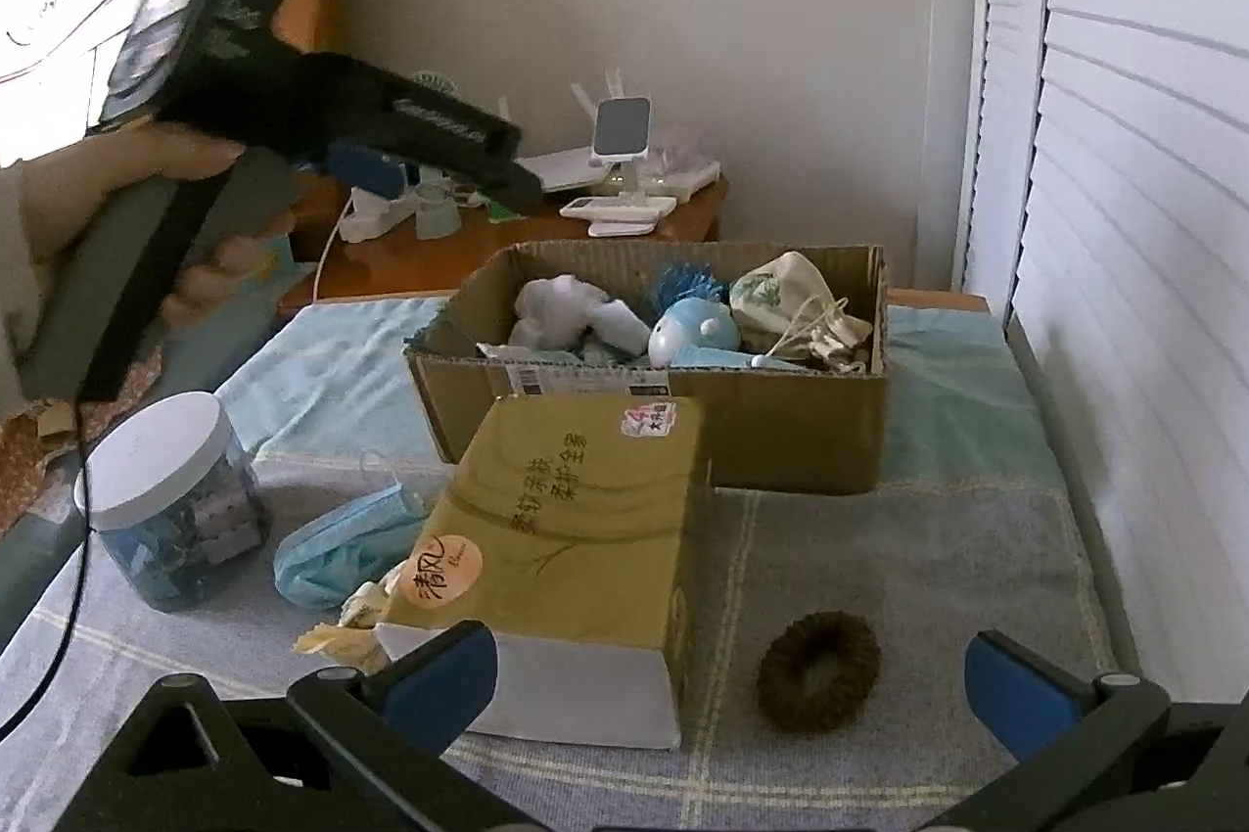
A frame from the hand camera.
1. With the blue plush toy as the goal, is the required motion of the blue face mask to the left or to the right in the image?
right
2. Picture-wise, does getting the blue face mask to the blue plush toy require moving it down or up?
up
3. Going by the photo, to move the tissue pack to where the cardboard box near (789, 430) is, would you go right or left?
right
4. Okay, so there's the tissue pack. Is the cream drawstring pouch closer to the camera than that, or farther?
farther
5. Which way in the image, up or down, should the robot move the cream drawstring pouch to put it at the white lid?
down
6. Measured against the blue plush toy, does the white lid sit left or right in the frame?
left
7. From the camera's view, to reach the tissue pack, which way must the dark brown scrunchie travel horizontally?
left
